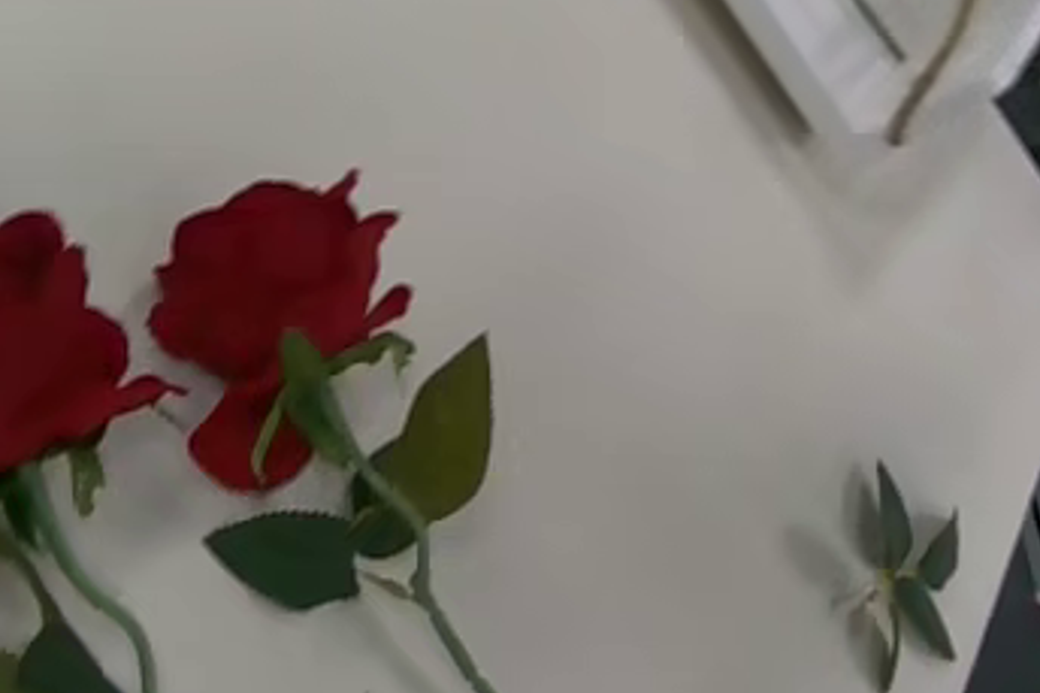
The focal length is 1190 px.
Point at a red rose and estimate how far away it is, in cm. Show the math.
Location: (228, 289)
Edges: (187, 360), (405, 290)
Size in the image = sqrt((405 - 187)^2 + (360 - 290)^2) = 229 px
Real size ≈ 7.8 cm
Depth = focal length * real size / size in the image = 1190 * 7.8 / 229 = 40.5 cm
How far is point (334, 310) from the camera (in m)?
0.37
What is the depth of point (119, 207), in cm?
40.9
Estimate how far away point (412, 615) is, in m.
0.42
